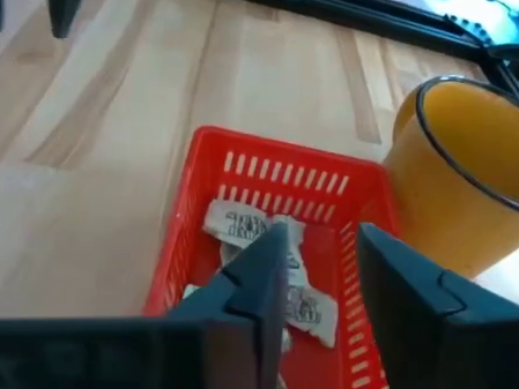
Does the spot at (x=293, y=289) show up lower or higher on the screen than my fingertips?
lower
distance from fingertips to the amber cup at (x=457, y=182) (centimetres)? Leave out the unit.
10.5
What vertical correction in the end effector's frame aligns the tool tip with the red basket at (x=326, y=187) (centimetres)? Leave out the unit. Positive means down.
3.0
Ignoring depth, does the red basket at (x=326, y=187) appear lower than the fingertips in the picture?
no
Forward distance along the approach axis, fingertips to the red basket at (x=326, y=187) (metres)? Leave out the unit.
0.119
